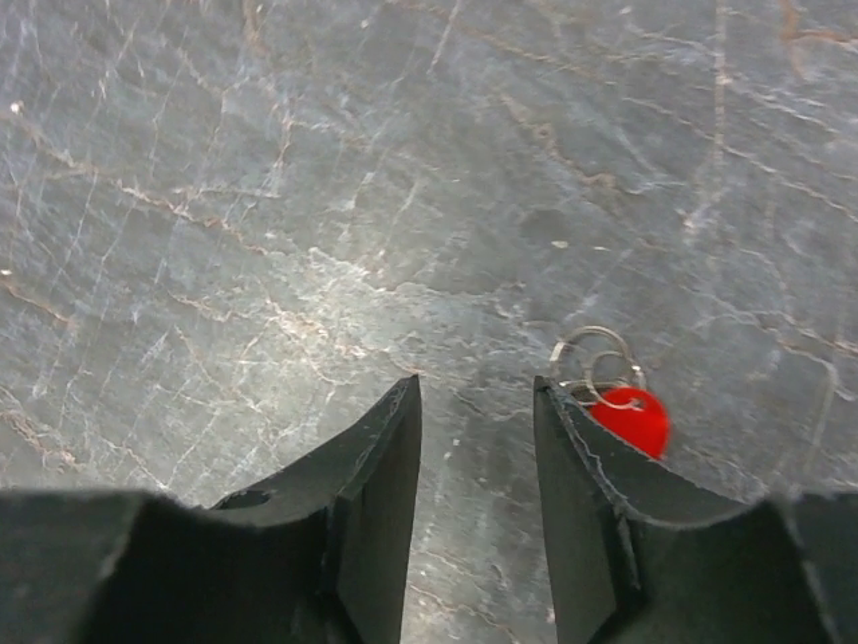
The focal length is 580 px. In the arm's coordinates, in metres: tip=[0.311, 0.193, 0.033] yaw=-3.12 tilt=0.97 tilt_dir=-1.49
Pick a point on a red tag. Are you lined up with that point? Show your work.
Red tag: at (637, 423)
Where the gripper would land, going straight down: (484, 386)
Gap right in the image ≈ 0.044 m
Gap up in the image ≈ -0.011 m
Image right, in the arm's axes = (cos(yaw), sin(yaw)) = (cos(-3.12), sin(-3.12)) = (-1.000, -0.022)
Image up, in the arm's axes = (-sin(yaw), cos(yaw)) = (0.022, -1.000)
Move = gap right · image right + gap up · image up = 0.044 · (-1.000, -0.022) + (-0.011) · (0.022, -1.000) = (-0.044, 0.010) m
Target = tip + move = (0.311, 0.193) + (-0.044, 0.010) = (0.267, 0.203) m
Length of the move = √((-0.044)² + 0.010²) = 0.045 m
Lined up (within 0.02 m)? 0.045 ≥ 0.02, so no
